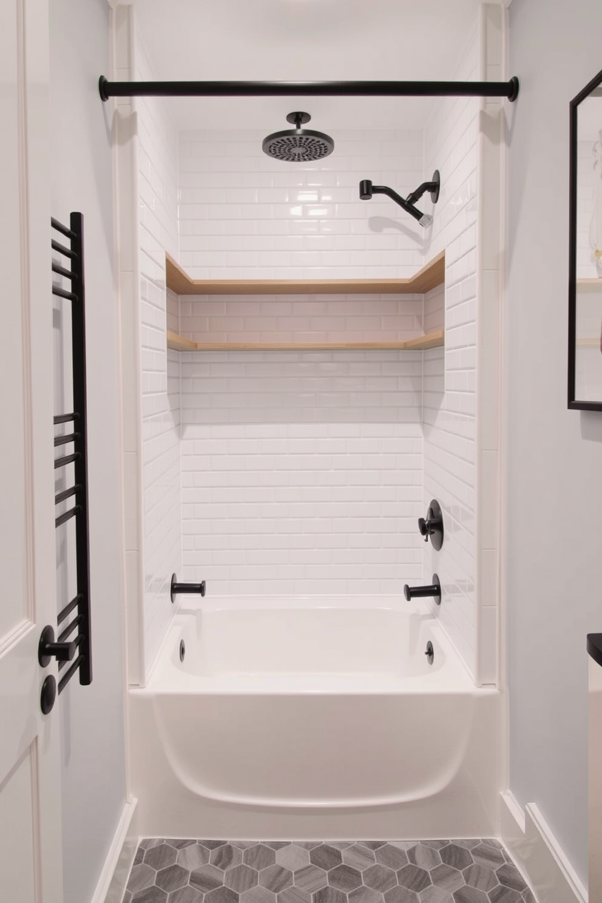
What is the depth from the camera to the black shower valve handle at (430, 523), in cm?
268.8
